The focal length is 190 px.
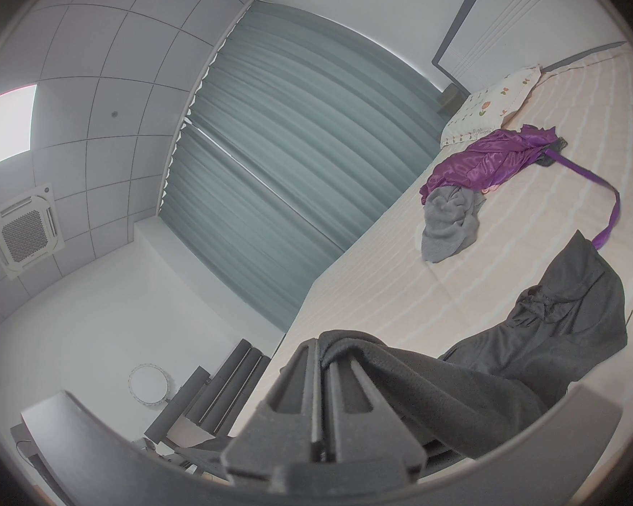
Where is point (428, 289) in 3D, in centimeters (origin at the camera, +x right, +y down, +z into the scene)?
(25.9, 8.6, 39.1)

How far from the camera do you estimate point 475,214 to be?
1.246ft

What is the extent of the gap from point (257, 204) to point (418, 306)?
74.19 inches

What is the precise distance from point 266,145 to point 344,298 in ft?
5.293

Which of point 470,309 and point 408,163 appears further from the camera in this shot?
point 408,163

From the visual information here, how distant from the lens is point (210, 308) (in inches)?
88.78

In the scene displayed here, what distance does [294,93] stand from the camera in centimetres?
135.4

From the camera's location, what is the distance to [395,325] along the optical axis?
16.01 inches

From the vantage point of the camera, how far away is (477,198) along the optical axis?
392 millimetres

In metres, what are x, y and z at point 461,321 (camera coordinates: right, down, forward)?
(0.244, 0.119, 0.258)

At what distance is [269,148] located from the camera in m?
1.634

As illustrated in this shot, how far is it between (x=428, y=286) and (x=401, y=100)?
1606mm

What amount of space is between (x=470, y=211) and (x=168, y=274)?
312.6 cm

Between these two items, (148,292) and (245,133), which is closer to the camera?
(245,133)

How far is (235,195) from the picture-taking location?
1.950 meters

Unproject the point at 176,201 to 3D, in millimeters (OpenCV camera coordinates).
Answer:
(-2037, -725, 2270)

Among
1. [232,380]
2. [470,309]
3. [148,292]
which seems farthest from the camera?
[148,292]

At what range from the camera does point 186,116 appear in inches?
66.18

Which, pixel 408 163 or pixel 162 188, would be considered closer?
pixel 408 163

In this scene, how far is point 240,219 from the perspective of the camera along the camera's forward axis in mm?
2062

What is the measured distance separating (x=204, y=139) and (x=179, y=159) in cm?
56.3

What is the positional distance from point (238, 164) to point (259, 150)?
0.987 feet

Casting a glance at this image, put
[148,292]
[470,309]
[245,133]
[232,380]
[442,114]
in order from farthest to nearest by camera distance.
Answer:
[148,292], [232,380], [245,133], [442,114], [470,309]
